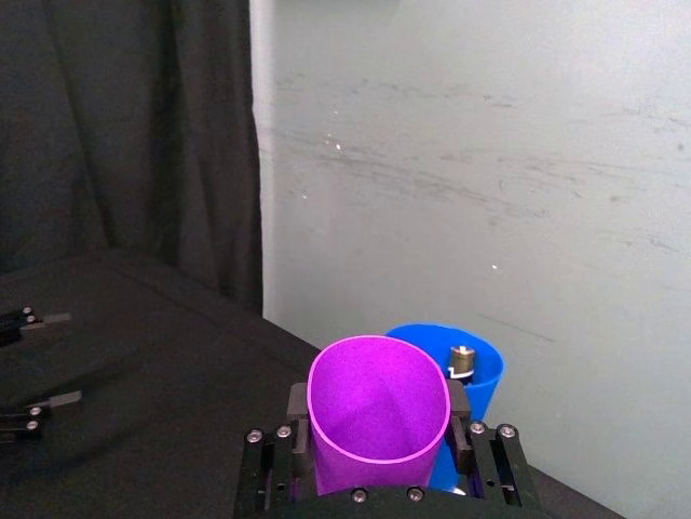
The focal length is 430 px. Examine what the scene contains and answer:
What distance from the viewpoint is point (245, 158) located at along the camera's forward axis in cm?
85.3

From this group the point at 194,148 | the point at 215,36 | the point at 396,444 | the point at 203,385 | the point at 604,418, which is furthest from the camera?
the point at 194,148

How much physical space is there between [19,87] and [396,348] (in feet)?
2.365

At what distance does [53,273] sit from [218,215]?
314 mm

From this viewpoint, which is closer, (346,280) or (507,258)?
(507,258)

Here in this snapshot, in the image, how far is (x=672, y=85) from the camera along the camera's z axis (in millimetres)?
464

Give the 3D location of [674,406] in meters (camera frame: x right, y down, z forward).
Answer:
(0.438, 0.194, 0.560)

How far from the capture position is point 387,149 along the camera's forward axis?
71.9cm

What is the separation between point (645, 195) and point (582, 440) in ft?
1.279

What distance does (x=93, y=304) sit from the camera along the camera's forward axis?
59.9 centimetres

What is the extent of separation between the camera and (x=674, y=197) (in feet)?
1.615

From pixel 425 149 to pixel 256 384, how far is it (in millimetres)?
437

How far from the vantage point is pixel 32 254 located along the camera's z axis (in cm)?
69.9

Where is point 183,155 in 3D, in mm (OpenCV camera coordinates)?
(-310, -201, 812)

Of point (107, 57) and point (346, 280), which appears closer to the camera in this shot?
point (107, 57)

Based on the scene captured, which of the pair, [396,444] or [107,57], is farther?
[107,57]

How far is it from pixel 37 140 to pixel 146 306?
0.319 m

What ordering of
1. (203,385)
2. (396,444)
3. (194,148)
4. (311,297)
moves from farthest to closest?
1. (311,297)
2. (194,148)
3. (203,385)
4. (396,444)

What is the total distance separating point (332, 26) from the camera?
71.3 cm

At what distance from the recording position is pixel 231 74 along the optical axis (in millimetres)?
787

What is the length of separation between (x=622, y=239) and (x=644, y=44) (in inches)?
8.86

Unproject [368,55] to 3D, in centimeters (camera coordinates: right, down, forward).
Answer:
(3.9, -33.1, 68.6)

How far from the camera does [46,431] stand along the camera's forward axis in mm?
390
